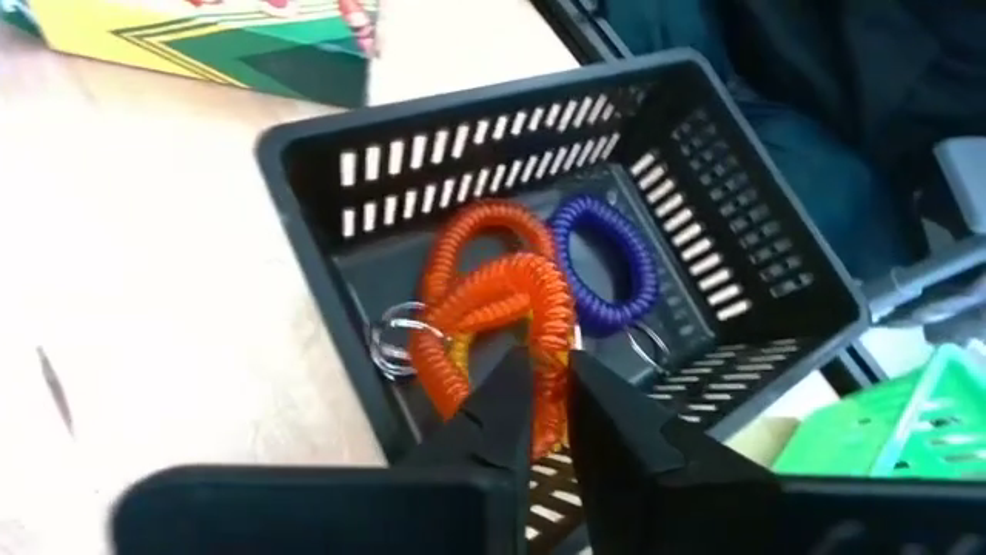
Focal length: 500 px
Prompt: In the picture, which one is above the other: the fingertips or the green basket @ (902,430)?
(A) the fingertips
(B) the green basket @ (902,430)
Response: A

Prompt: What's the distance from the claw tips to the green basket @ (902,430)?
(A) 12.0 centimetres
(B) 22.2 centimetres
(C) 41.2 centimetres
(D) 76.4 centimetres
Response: A

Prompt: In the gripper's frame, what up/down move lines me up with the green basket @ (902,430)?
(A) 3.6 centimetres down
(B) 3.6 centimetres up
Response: A

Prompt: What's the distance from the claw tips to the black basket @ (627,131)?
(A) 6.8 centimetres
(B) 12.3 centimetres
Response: B

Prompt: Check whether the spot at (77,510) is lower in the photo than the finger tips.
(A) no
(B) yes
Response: B

